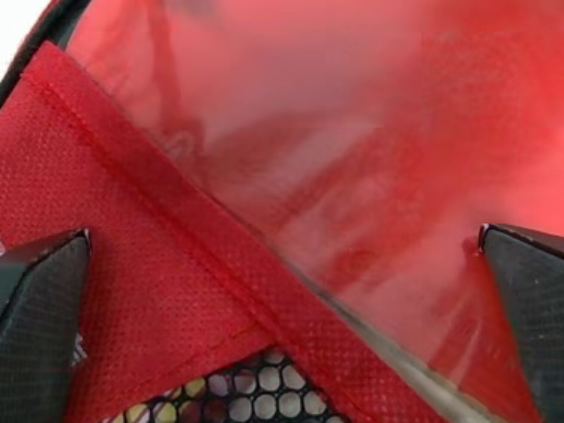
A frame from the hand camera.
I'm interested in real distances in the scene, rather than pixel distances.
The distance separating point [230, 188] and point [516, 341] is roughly 5 cm.
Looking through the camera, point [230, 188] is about 11 cm away.
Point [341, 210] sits 11 cm from the camera.
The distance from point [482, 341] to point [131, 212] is 6 cm.
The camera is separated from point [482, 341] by 10 cm.
